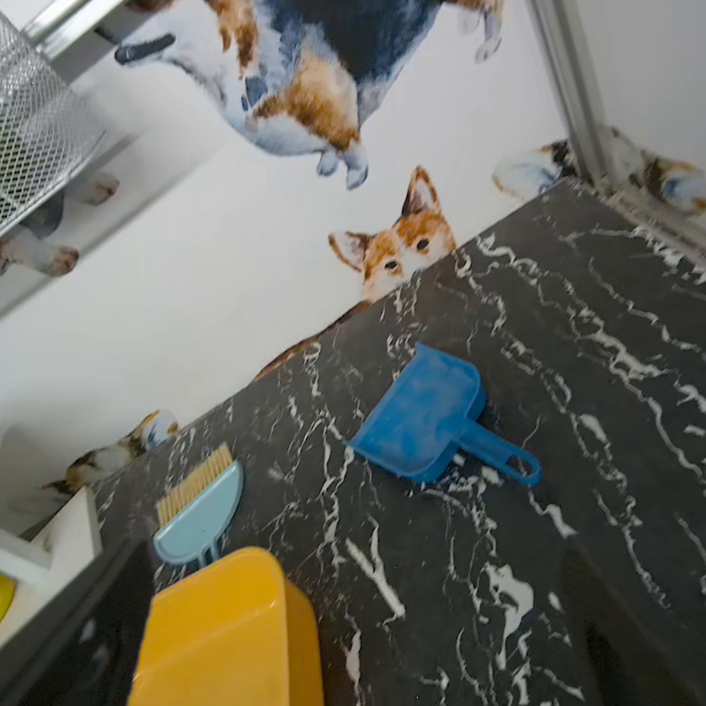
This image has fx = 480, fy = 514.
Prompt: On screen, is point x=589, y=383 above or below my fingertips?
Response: above

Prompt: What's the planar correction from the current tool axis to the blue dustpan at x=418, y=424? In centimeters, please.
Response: right: 6.0 cm, then down: 23.3 cm

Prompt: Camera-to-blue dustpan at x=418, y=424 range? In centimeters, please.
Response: 46.6 cm

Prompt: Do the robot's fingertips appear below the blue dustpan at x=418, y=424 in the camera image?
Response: yes

